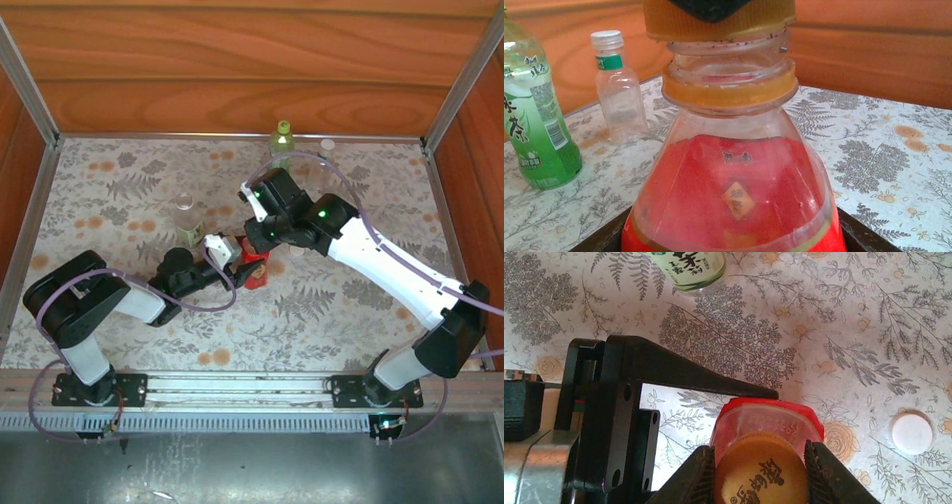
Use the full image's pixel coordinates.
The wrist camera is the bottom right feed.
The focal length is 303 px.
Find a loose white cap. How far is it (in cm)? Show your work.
Pixel: (912, 431)
Edge pixels: (891, 436), (932, 427)
Size in the image = √((932 − 891)² + (436 − 427)²) = 42 px
Actual size ≈ 4.1 cm
Depth = focal length × actual size / size in the image = 303 × 4.1 / 42 = 29.6 cm
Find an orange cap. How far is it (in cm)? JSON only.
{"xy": [760, 483], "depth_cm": 8.8}
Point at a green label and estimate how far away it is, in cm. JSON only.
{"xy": [688, 260], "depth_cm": 25.0}
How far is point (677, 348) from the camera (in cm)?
33.0
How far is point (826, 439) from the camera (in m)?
0.306
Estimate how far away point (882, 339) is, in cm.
31.9
